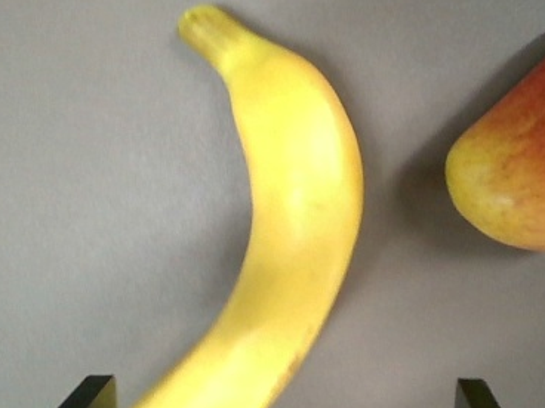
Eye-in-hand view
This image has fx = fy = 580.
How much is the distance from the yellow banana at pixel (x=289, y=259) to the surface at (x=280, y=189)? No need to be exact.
2 centimeters.
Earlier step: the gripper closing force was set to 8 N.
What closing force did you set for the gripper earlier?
8 N
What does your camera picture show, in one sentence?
It shows a banana and part of another fruit resting on a plain surface, with my gripper tips at the bottom edge.
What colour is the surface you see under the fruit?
The surface is grey.
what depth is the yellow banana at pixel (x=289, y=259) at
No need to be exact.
19 centimeters.
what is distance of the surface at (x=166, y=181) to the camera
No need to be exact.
23 centimeters.
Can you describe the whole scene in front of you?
A curved banana lies on a plain grey surface, with part of a red and yellow fruit at the right edge of the view. The dark tips of my gripper show at the bottom of the picture.
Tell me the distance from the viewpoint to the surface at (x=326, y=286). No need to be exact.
19 centimeters.
